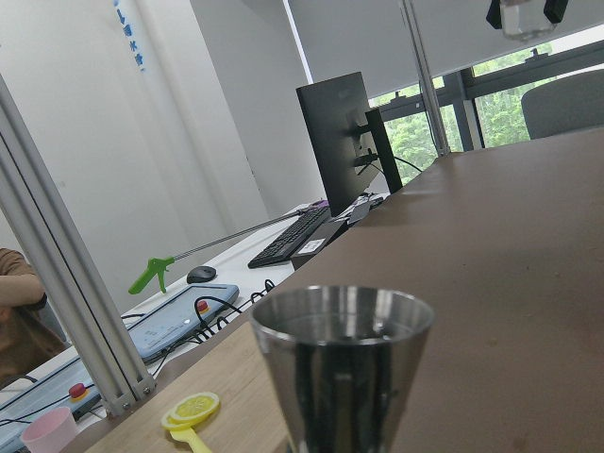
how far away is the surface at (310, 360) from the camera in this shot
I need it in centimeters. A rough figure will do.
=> 15 centimeters
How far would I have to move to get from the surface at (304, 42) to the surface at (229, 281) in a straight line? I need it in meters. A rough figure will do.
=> 2.20 meters
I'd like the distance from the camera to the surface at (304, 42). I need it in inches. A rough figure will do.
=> 116 inches
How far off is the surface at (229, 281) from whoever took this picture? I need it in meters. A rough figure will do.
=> 1.29 meters
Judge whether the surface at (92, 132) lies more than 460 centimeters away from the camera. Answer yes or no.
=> no
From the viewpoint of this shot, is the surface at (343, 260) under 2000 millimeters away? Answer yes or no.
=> yes
